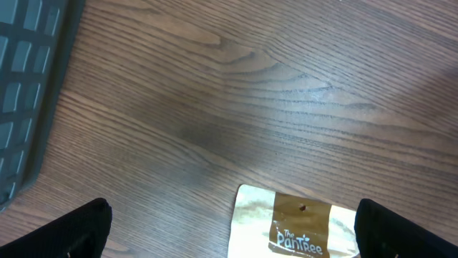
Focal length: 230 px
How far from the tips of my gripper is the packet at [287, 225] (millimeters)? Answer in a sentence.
From the fingertips, the distance to the packet at [287, 225] comes to 216 mm.
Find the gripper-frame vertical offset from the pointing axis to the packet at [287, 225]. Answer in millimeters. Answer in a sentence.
For the arm to point straight at the packet at [287, 225], its up/down shift in the end effector's frame is 156 mm down.
